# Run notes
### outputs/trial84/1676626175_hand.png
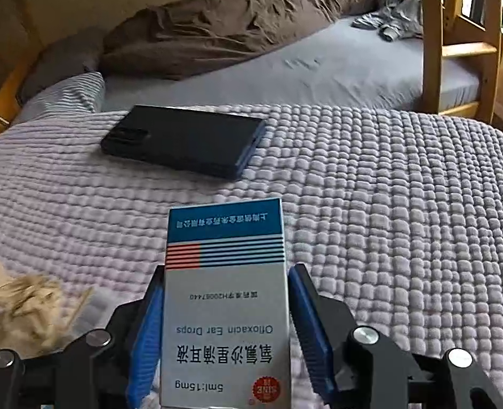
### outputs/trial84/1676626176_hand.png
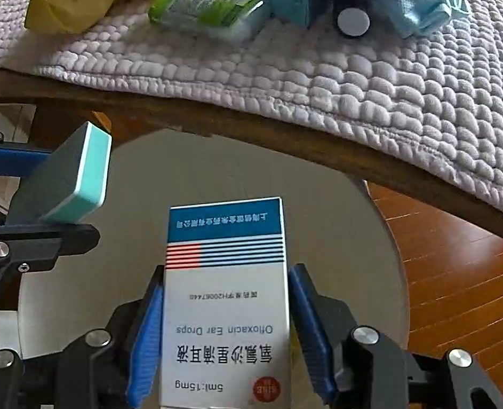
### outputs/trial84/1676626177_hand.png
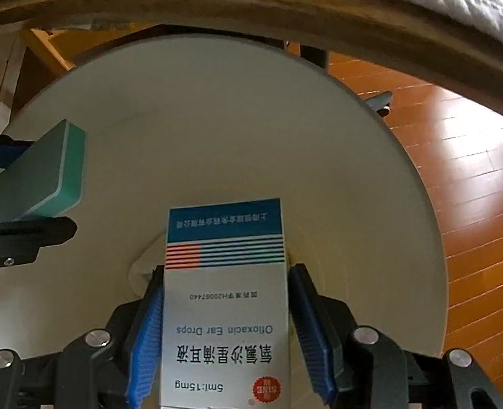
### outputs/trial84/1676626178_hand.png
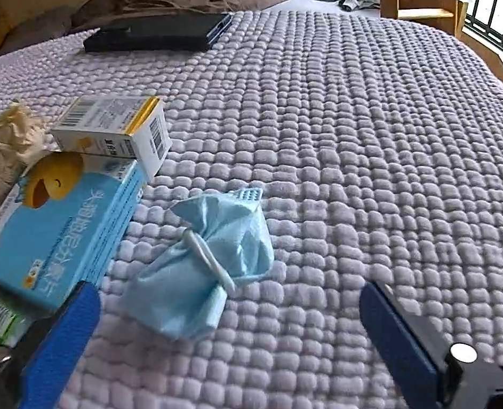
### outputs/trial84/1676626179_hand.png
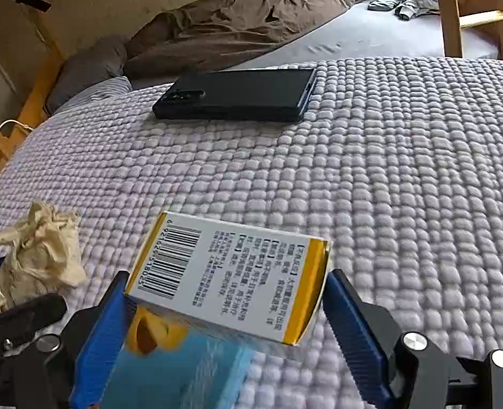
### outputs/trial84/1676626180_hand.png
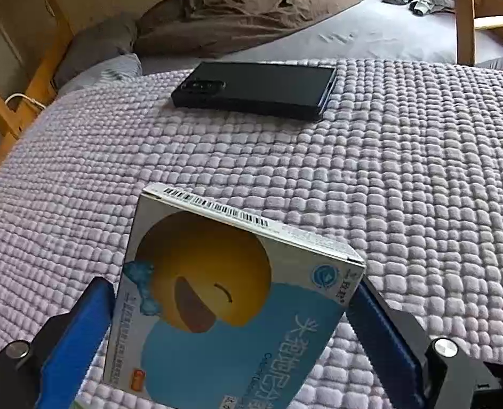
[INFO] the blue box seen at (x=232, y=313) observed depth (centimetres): 10.7
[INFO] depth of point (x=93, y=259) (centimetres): 23.3
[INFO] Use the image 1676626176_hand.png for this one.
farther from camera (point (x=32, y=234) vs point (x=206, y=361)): point (x=32, y=234)
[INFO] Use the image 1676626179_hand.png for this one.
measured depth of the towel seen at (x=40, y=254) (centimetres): 14.0
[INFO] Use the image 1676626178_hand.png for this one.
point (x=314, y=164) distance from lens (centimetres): 16.4
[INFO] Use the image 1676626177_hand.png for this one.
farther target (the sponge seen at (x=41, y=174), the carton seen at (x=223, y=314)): sponge
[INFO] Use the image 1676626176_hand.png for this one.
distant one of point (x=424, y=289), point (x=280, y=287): point (x=424, y=289)
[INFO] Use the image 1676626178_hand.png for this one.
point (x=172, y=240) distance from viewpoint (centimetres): 13.9
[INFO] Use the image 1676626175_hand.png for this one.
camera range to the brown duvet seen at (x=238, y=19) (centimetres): 146.6
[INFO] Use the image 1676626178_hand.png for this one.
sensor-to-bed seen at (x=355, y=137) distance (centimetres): 17.5
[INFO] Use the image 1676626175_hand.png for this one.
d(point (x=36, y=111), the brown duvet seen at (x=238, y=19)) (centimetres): 103.8
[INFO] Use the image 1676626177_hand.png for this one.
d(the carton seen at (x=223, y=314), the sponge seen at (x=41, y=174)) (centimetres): 9.5
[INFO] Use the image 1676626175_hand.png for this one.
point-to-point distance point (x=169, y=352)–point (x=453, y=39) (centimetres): 162.6
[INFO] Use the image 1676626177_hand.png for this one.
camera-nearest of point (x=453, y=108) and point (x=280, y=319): point (x=280, y=319)
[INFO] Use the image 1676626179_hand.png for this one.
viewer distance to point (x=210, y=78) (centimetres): 33.0
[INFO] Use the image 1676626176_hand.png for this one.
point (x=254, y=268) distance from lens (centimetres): 10.5
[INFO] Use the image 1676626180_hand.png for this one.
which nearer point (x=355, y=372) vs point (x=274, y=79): point (x=355, y=372)
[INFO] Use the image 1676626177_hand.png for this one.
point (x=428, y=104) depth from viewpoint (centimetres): 96.7
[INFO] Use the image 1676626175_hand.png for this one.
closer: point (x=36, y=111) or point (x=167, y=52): point (x=36, y=111)
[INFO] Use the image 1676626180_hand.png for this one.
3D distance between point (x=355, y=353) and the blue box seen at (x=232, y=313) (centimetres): 9.3
